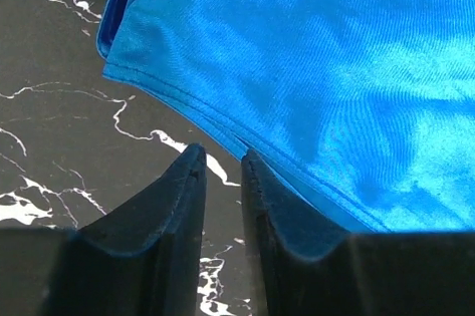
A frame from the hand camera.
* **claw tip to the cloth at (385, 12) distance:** 9 centimetres
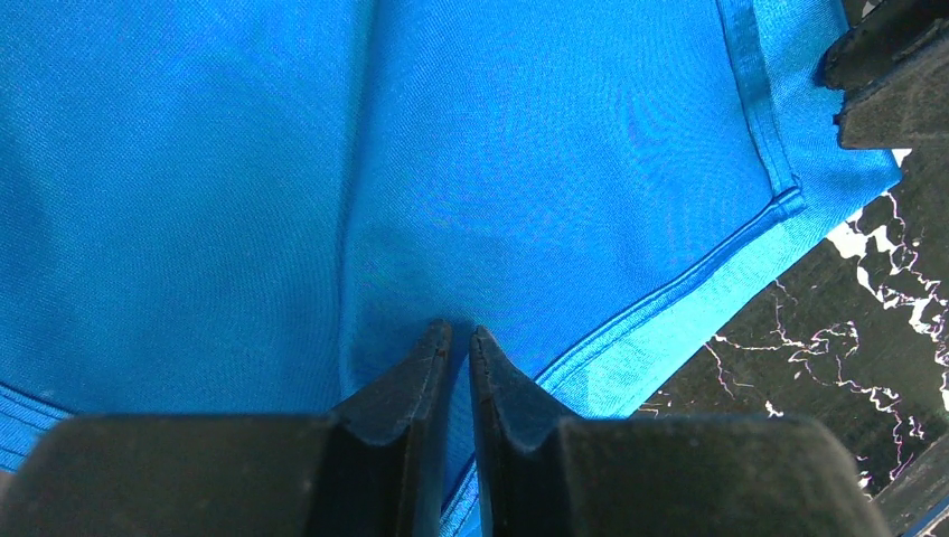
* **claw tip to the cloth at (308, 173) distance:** 6 centimetres
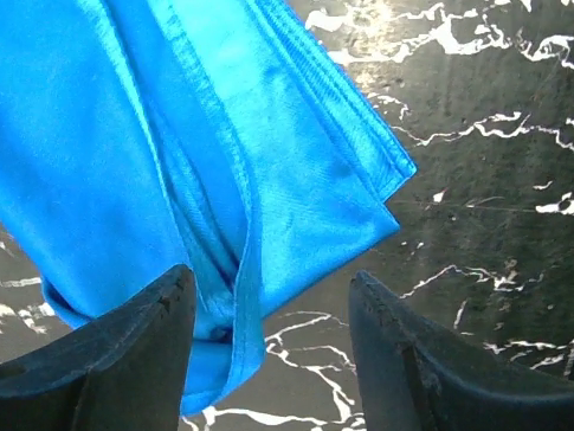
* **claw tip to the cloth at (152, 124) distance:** 10 centimetres
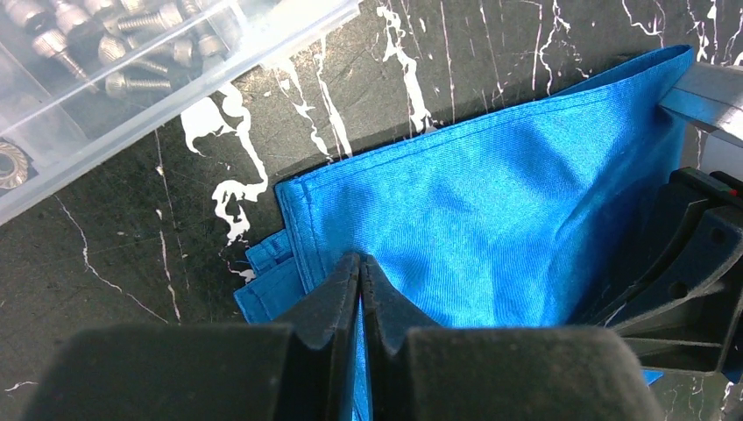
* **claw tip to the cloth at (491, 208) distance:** 7 centimetres
